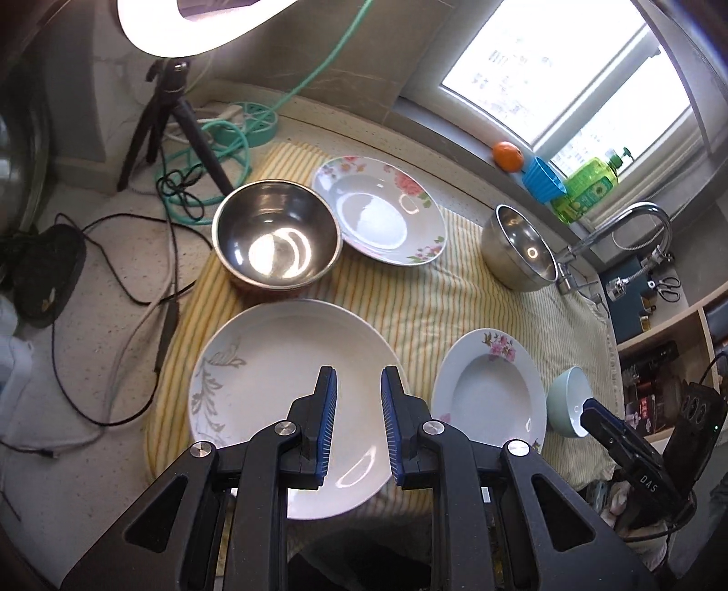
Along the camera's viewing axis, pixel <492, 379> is 0.306 m out.
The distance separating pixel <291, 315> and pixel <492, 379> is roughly 0.247 m.
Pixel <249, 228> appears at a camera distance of 0.239 m.
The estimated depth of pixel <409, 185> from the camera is 0.368 m.
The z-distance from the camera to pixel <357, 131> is 0.457 m.
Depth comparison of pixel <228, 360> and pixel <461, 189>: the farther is pixel <461, 189>.
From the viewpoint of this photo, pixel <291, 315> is 0.229 m away.
